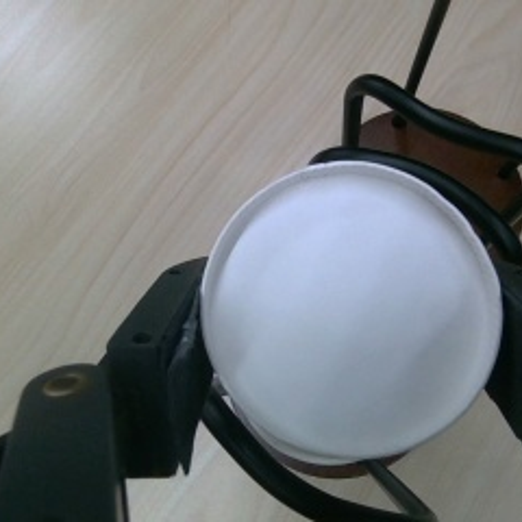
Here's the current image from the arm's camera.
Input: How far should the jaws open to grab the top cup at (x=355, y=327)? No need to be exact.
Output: Around 5 cm
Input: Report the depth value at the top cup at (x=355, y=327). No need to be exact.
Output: Around 8 cm
